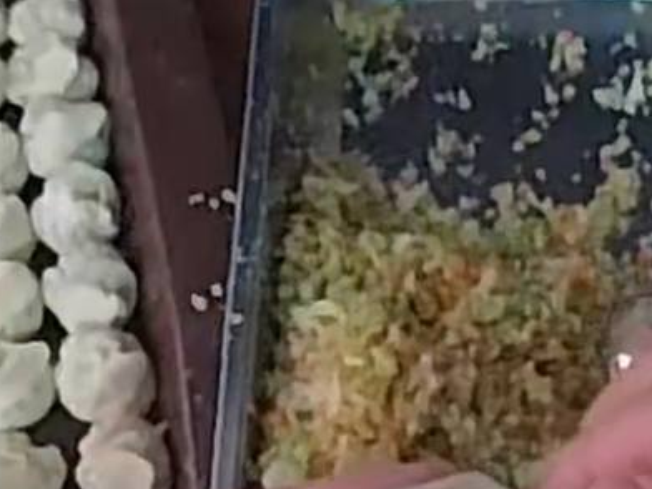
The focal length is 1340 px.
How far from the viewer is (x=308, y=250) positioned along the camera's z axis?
1.176 feet

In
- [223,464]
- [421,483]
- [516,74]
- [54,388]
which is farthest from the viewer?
[516,74]

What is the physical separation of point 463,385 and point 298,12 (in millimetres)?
139

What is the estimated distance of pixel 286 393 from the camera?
0.332 meters

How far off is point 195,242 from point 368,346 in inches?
2.55

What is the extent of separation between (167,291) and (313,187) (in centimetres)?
5.2

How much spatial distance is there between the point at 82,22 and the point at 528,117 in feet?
0.461

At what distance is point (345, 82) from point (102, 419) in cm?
13.1

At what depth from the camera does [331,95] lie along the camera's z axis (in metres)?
0.414

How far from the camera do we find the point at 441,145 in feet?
1.323

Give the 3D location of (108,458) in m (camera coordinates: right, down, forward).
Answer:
(-0.054, 0.054, 0.344)

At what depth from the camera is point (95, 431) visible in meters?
0.352

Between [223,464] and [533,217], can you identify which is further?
[533,217]

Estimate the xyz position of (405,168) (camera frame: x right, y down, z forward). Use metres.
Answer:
(0.024, -0.023, 0.399)

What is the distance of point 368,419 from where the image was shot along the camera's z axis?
12.44 inches

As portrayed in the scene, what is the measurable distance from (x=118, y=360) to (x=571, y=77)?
0.163 meters

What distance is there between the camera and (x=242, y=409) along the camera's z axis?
0.327m

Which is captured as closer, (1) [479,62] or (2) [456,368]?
(2) [456,368]

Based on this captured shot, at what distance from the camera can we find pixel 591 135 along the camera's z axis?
400 millimetres

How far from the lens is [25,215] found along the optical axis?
38.5 centimetres

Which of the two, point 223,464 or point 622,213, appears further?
point 622,213

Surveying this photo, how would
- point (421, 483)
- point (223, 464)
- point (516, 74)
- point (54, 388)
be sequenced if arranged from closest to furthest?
point (421, 483) < point (223, 464) < point (54, 388) < point (516, 74)

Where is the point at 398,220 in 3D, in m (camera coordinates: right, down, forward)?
(0.021, -0.007, 0.385)
